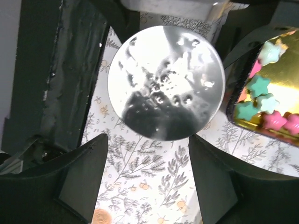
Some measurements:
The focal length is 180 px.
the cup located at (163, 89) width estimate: 8.3 cm
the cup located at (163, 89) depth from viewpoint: 13.0 cm
